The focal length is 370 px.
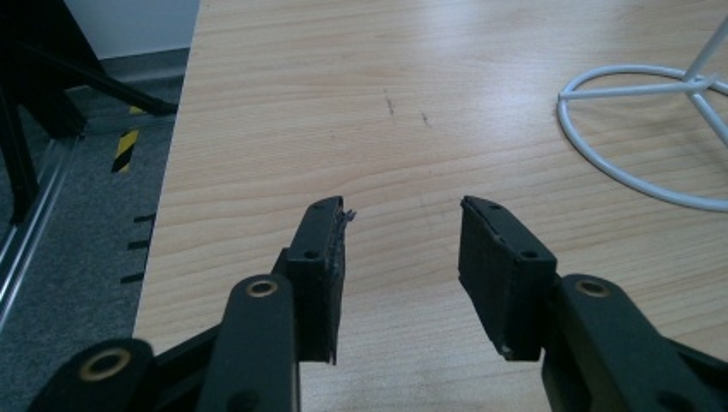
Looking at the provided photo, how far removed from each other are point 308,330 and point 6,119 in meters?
1.249

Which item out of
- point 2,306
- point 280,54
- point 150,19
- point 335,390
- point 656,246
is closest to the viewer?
point 335,390

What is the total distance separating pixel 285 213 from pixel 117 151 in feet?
3.935

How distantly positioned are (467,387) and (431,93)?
7.80 inches

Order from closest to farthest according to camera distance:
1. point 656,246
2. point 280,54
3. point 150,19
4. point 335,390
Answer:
point 335,390, point 656,246, point 280,54, point 150,19

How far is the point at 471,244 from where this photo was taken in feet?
0.322

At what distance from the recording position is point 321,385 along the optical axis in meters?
0.152

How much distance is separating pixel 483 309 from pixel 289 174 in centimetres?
16.2

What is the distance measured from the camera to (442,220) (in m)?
0.201

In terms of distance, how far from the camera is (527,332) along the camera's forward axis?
3.05 inches

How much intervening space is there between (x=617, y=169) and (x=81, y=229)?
1169 millimetres

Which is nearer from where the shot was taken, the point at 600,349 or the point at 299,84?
the point at 600,349

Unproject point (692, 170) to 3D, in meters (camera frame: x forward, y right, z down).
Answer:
(0.217, 0.193, -0.021)

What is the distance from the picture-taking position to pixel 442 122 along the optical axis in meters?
0.252

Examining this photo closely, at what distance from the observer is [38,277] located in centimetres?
89.0

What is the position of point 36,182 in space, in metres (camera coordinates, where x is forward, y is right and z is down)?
(1.041, -0.923, -0.066)

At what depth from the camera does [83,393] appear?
49mm

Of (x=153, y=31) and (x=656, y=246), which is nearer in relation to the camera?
(x=656, y=246)

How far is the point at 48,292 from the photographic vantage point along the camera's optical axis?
863mm

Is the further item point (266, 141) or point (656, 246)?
point (266, 141)

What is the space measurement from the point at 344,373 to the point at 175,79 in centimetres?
143.3

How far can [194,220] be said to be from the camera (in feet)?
0.681

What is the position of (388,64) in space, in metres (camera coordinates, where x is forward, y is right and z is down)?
(0.298, 0.020, -0.114)
